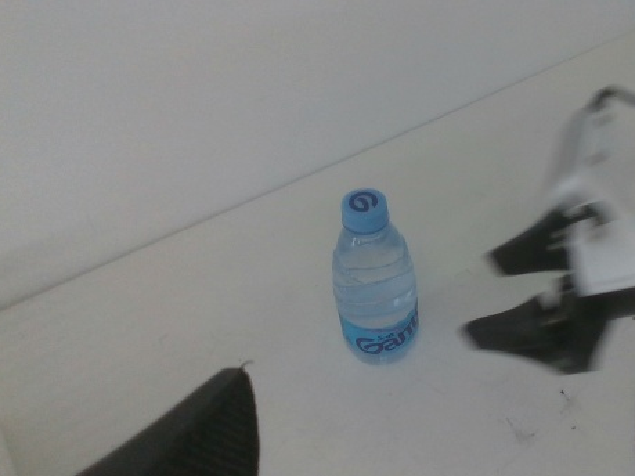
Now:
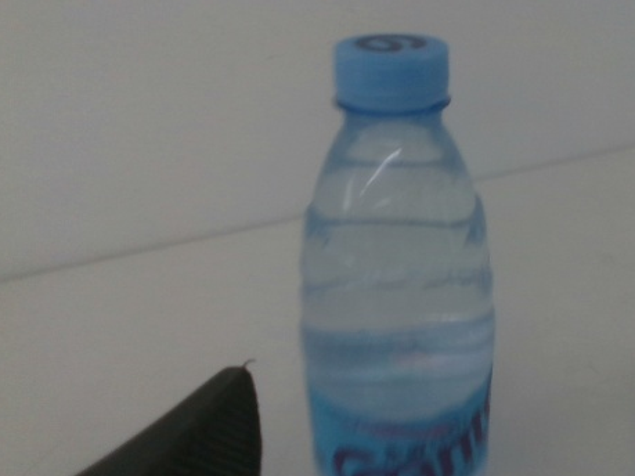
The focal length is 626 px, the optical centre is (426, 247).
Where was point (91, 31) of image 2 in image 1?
[155, 118]
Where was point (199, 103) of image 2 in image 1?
[220, 137]
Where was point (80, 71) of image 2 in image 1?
[152, 140]
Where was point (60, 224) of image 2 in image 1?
[151, 223]
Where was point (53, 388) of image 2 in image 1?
[197, 324]
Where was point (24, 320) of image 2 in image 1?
[156, 286]
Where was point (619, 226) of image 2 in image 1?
[488, 166]
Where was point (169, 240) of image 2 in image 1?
[213, 215]
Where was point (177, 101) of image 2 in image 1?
[208, 140]
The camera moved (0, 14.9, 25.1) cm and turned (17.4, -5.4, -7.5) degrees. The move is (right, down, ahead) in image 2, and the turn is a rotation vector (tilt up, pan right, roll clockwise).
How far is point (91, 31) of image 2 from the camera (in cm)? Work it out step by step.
In image 1: (155, 118)
Lens distortion: small
Corrected for the turn = (155, 118) rotated by (-17.4, 5.4, 7.5) degrees = (234, 282)
Disparity in y = 282 - 31 = 251 px
Pixels from centre = 282 - 247 = 35 px
Depth = (focal length * move down - pixels from centre * move ahead) / disparity = (626 * 14.9 - 35 * 25.1) / 251 = (9327.4 - 878.5) / 251 = 8448.9 / 251 = 33.7 cm
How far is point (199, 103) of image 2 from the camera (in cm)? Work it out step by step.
In image 1: (220, 137)
Lens distortion: small
Corrected for the turn = (220, 137) rotated by (-17.4, 5.4, 7.5) degrees = (289, 307)
Disparity in y = 307 - 103 = 204 px
Pixels from centre = 307 - 247 = 60 px
Depth = (focal length * move down - pixels from centre * move ahead) / disparity = (626 * 14.9 - 60 * 25.1) / 204 = (9327.4 - 1506) / 204 = 7821.4 / 204 = 38.3 cm
